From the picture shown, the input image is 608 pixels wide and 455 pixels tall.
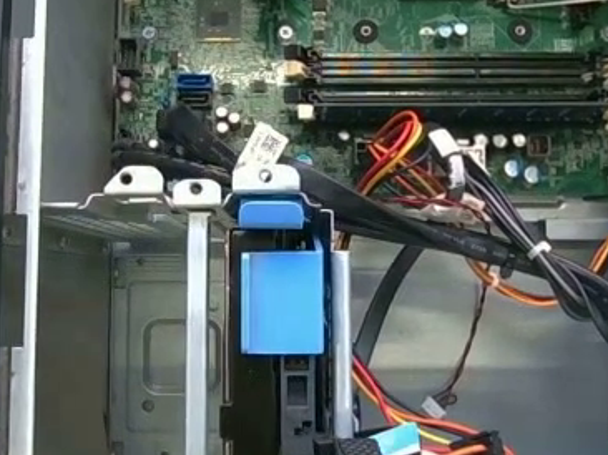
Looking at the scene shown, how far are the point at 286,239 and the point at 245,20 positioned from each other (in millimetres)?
180

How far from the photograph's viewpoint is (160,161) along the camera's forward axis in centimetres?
25.6

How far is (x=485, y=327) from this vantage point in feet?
1.070

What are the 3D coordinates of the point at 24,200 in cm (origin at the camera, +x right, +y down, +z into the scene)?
(-6.8, -0.7, 15.8)

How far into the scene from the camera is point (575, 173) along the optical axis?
31.6cm

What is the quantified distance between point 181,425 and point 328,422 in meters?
0.159

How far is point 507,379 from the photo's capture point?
324 mm

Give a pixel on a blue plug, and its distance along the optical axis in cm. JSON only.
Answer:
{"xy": [396, 442], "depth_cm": 17.9}

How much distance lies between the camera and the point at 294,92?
11.75 inches

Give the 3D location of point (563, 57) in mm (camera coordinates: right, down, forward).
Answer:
(123, -81, 313)

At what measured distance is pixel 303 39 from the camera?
1.040 ft

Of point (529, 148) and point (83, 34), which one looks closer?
point (83, 34)

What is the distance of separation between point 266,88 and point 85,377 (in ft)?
0.504

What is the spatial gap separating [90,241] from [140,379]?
3.00 inches

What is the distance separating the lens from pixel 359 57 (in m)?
0.307

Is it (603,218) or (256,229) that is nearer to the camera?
(256,229)

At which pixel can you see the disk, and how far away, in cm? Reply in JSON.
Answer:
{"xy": [283, 299], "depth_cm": 16.8}

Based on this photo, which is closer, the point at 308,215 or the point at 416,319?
the point at 308,215

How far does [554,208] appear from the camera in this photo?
323 millimetres
